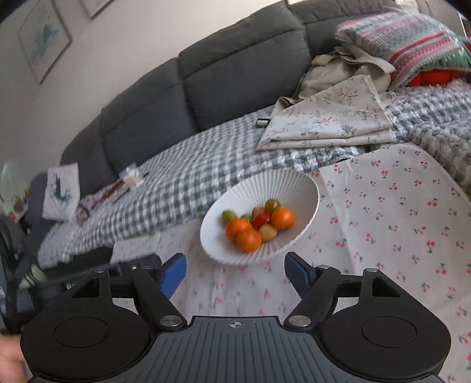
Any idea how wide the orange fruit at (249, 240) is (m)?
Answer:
0.037
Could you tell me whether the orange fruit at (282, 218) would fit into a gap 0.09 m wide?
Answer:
yes
